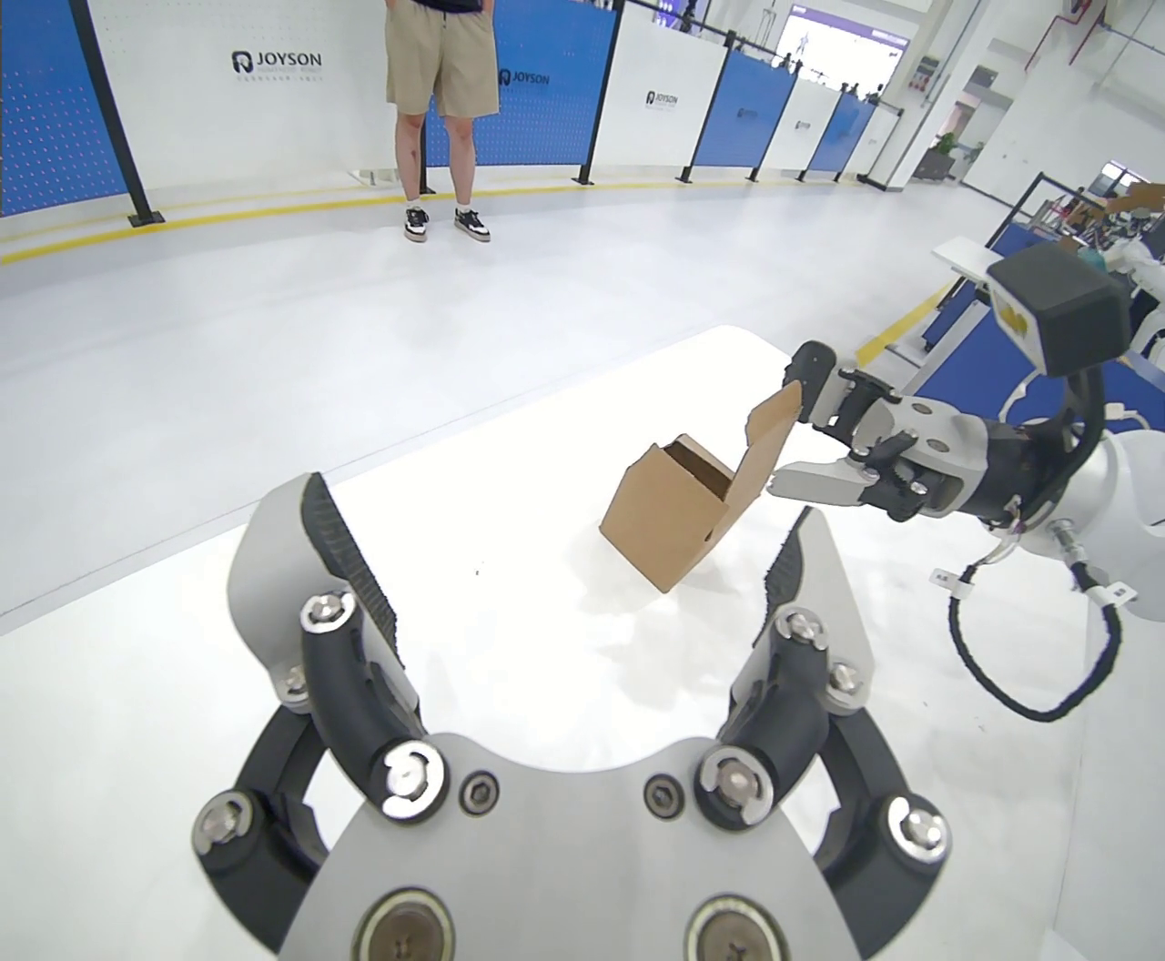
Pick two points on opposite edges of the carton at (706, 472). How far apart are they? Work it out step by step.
Physical span ≈ 18.4 cm
Opposite edges: (623, 555), (797, 382)
Apparent span = sqrt((797 - 623)^2 + (555 - 382)^2) = 245 px
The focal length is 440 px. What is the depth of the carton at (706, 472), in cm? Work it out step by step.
Distance = focal length * physical span / apparent span = 440 * 18.4 / 245 = 33.0 cm
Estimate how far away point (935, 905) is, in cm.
24.7
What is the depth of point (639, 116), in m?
3.235
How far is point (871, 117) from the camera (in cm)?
486.6
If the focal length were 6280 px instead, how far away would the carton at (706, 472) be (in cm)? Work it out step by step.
Distance = focal length * physical span / apparent span = 6280 * 18.4 / 245 = 471.6 cm
